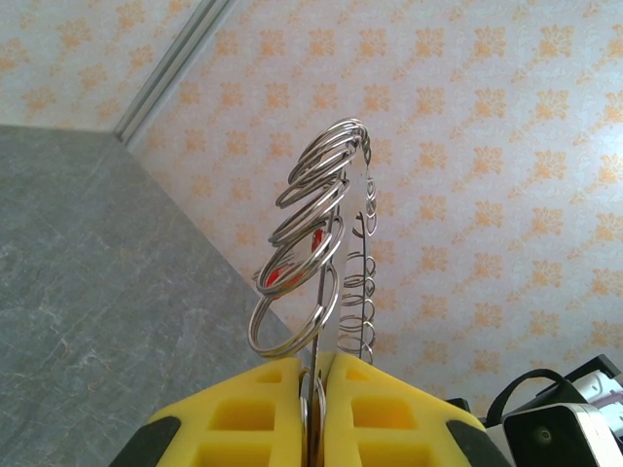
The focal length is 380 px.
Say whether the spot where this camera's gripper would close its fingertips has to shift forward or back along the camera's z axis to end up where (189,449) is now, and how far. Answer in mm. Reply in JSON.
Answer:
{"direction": "back", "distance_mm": 37}

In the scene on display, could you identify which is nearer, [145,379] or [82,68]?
[145,379]

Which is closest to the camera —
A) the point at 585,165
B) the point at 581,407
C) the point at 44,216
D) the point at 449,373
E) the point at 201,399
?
the point at 201,399

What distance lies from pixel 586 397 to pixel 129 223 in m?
0.66

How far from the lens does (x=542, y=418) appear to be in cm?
19.3

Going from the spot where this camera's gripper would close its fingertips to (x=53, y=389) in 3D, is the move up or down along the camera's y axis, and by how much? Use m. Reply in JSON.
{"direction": "down", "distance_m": 0.116}

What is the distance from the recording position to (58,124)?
66.3 centimetres

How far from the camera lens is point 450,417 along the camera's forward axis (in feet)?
0.21

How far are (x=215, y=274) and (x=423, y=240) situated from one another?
38.6cm

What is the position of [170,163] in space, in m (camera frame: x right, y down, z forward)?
(-0.292, -0.152, 0.821)

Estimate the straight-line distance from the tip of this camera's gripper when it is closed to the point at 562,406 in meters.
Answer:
0.16

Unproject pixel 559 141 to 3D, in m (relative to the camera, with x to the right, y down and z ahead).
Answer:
(0.411, -0.151, 0.617)

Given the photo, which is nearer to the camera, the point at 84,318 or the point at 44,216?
the point at 84,318

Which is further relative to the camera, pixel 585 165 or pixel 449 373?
pixel 449 373

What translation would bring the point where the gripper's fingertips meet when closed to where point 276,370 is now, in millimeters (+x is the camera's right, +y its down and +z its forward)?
(-8, -5, -11)

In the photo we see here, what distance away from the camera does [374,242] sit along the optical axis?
28.84 inches

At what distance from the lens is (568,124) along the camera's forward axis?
23.96 inches

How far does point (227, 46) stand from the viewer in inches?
28.98

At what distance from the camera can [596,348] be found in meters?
0.66

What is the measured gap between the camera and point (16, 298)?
0.40 metres

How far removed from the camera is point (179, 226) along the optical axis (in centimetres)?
71.4

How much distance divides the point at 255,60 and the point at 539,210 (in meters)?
0.58

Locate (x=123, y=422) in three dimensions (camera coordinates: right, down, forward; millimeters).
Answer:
(-190, 195, 393)

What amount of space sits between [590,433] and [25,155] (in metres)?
0.69

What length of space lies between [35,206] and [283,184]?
41.0 centimetres

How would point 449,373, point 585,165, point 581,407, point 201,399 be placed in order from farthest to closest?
point 449,373 → point 585,165 → point 581,407 → point 201,399

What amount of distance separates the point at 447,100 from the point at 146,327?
591 mm
